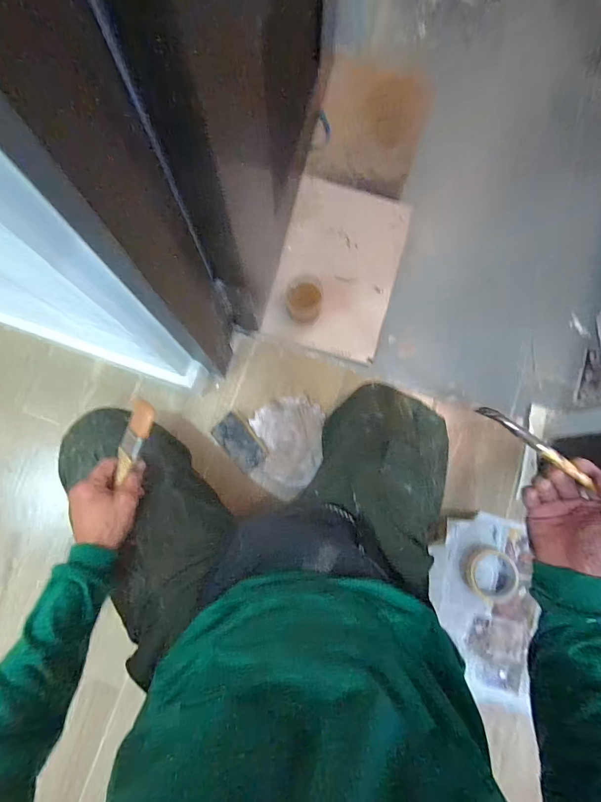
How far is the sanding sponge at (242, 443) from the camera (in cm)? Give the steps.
Opposite edges: (221, 419), (260, 464)
Actual size ≈ 12.3 cm
Size in the image = √((260 - 221)² + (464 - 419)²) = 60 px
Focal length ≈ 380 px
Distance = focal length × actual size / size in the image = 380 × 12.3 / 60 = 77.9 cm
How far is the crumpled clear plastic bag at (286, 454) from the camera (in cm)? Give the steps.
Opposite edges: (286, 398), (286, 500)
Actual size ≈ 20.9 cm
Size in the image = 500 - 398 = 102 px
Distance = focal length × actual size / size in the image = 380 × 20.9 / 102 = 77.9 cm
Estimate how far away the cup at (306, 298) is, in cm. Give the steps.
Opposite edges: (303, 276), (303, 325)
Actual size ≈ 10.2 cm
Size in the image = 325 - 276 = 49 px
Distance = focal length × actual size / size in the image = 380 × 10.2 / 49 = 79.1 cm
